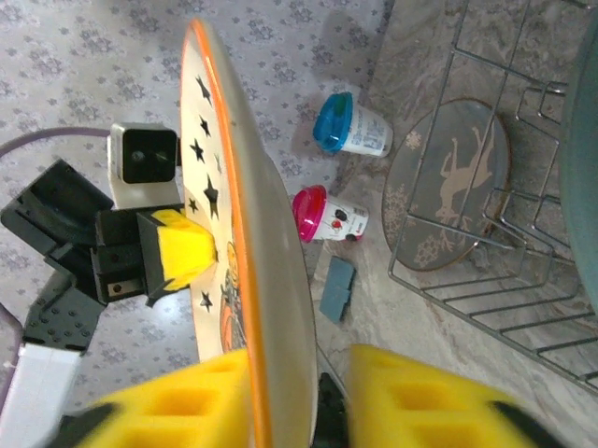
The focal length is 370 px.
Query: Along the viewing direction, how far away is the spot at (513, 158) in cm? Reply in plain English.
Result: The z-distance from the camera to the spot at (513, 158) is 37.5 centimeters.
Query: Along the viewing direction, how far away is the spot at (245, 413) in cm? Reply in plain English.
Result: The z-distance from the camera to the spot at (245, 413) is 6.8 centimeters.
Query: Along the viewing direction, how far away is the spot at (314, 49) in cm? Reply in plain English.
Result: The z-distance from the camera to the spot at (314, 49) is 72.0 centimeters.
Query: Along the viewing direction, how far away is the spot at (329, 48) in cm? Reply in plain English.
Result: The z-distance from the camera to the spot at (329, 48) is 72.8 centimeters.
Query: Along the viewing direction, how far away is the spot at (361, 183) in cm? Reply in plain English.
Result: The z-distance from the camera to the spot at (361, 183) is 66.6 centimeters.
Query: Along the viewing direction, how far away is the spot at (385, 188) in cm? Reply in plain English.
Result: The z-distance from the camera to the spot at (385, 188) is 54.9 centimeters.
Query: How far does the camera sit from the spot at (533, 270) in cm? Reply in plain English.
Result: The range from the camera to the spot at (533, 270) is 33.3 centimeters.
